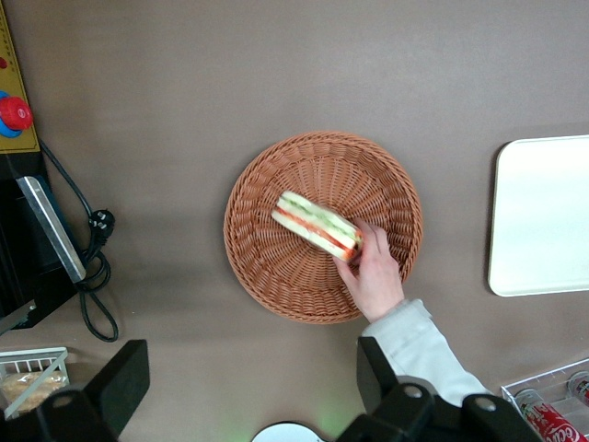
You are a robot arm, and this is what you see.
pixel of the round reddish-brown woven wicker basket: <276, 276>
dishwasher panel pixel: No dishwasher panel visible
the point at <89, 213> distance from viewpoint: 0.552 meters
